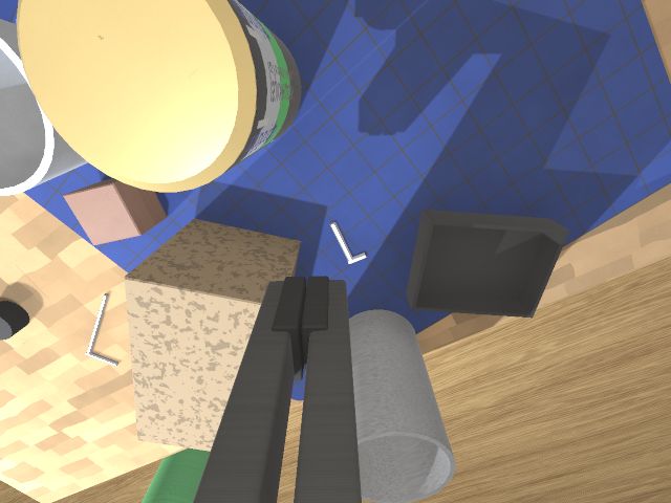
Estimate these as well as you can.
Input: Estimate, in the real 3D scene, the distance from the box at 196,325 to the can at 158,85.
a. 12.3 centimeters
b. 30.3 centimeters
c. 19.3 centimeters
Output: a. 12.3 centimeters
Input: Estimate, in the real 3D scene, the distance from the hex key at 345,246 to the cap at 12,319.
a. 28.6 centimeters
b. 17.4 centimeters
Output: a. 28.6 centimeters
Input: Estimate, in the real 3D scene, the distance from the cube at 114,211 to the mug at 397,411.
a. 12.3 centimeters
b. 20.9 centimeters
Output: b. 20.9 centimeters
Input: Estimate, in the real 3D scene, the distance from the tray at 482,263 to the spot at 592,414.
a. 335.5 centimeters
b. 662.4 centimeters
c. 169.9 centimeters
Output: c. 169.9 centimeters
Input: Estimate, in the real 3D scene, the distance from the spot at 402,248 to the spot at 581,499.
a. 233.6 centimeters
b. 135.0 centimeters
Output: a. 233.6 centimeters
Input: Estimate, in the real 3D scene, the distance from the spot at 366,14 to the spot at 177,122.
a. 14.5 centimeters
b. 6.4 centimeters
c. 4.3 centimeters
d. 9.6 centimeters
Output: a. 14.5 centimeters
Input: The cap at 12,319 or the cube at 114,211, farther from camera?
a. the cap
b. the cube
Output: a. the cap
